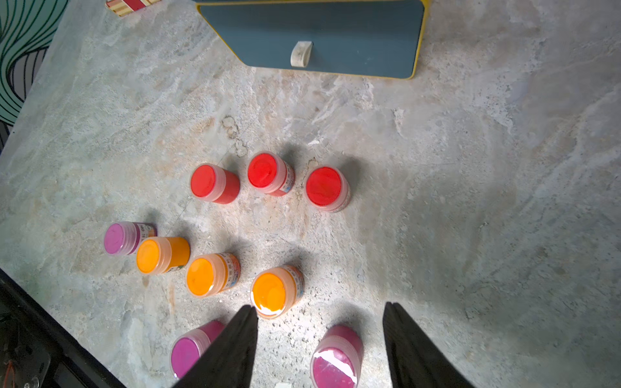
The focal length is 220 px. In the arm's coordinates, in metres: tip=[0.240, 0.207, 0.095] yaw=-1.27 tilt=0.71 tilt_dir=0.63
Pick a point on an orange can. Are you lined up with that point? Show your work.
Orange can: at (270, 295)
Spot straight below the gripper: (345, 280)
Gap right in the image ≈ -0.052 m
Gap up in the image ≈ -0.008 m
Image right, in the arm's axes = (cos(yaw), sin(yaw)) = (cos(-1.27), sin(-1.27)) = (0.296, -0.955)
Image up, in the arm's axes = (-sin(yaw), cos(yaw)) = (0.955, 0.296)
Move = gap right × image right + gap up × image up = -0.052 × (0.296, -0.955) + (-0.008) × (0.955, 0.296) = (-0.023, 0.047) m
Target = tip + move = (0.240, 0.207) + (-0.023, 0.047) = (0.217, 0.254) m
Distance to move = √((-0.023)² + 0.047²) = 0.052 m
Lined up (within 0.02 m)? 0.052 ≥ 0.02, so no
